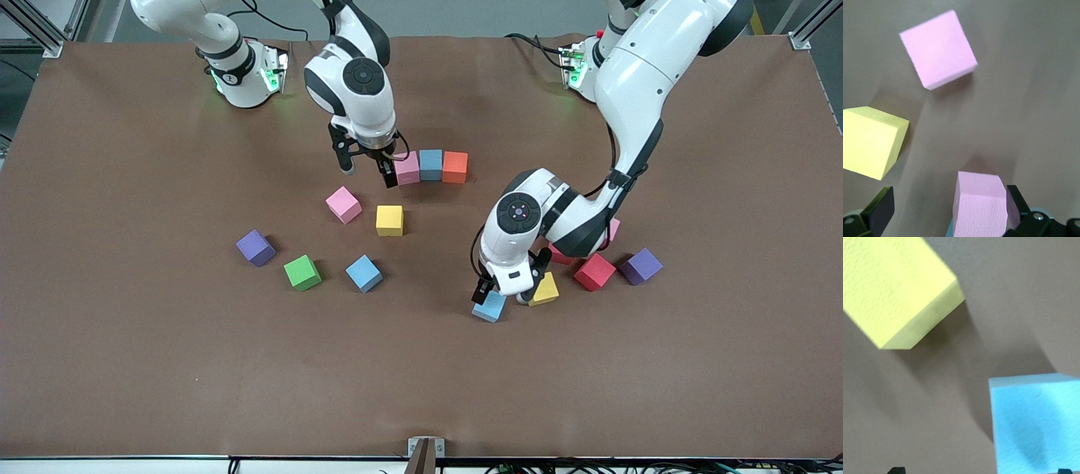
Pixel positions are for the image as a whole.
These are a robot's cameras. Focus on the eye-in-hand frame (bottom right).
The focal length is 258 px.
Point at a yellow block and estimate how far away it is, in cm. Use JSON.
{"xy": [883, 281], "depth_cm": 14.4}
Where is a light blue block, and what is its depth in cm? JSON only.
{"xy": [1039, 426], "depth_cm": 16.1}
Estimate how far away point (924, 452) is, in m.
0.22
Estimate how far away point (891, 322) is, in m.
0.15
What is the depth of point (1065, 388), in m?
0.16
